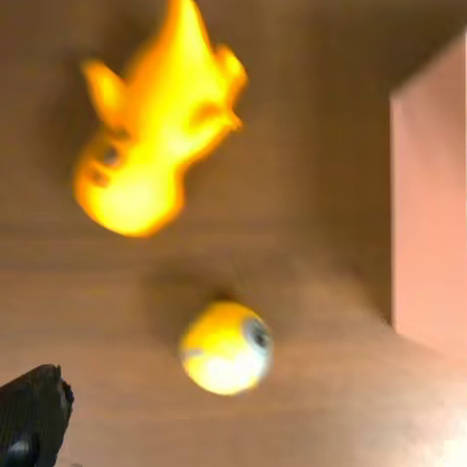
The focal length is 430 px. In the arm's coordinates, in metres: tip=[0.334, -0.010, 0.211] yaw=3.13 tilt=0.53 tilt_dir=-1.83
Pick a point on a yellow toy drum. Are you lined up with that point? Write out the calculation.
Yellow toy drum: pixel (225, 345)
Spot straight below the gripper: (233, 302)
Gap right in the picture ≈ -0.006 m
Gap up in the picture ≈ -0.023 m
Picture right, in the arm's axes = (cos(yaw), sin(yaw)) = (cos(3.13), sin(3.13)) = (-1.000, 0.012)
Picture up, in the arm's axes = (-sin(yaw), cos(yaw)) = (-0.012, -1.000)
Move = gap right × picture right + gap up × picture up = -0.006 × (-1.000, 0.012) + (-0.023) × (-0.012, -1.000) = (0.006, 0.023) m
Target = tip + move = (0.334, -0.010) + (0.006, 0.023) = (0.340, 0.013) m
Length of the move = √(0.006² + 0.023²) = 0.024 m
Lined up (within 0.02 m)? 0.024 ≥ 0.02, so no
